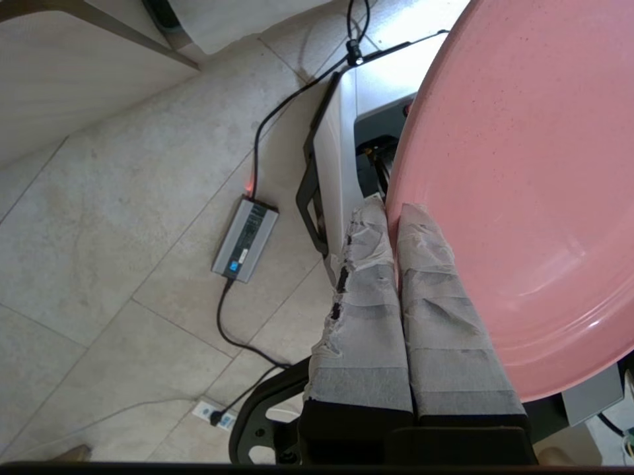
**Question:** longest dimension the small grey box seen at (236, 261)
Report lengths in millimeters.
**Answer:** 213 mm

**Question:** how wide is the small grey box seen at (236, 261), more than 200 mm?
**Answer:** No

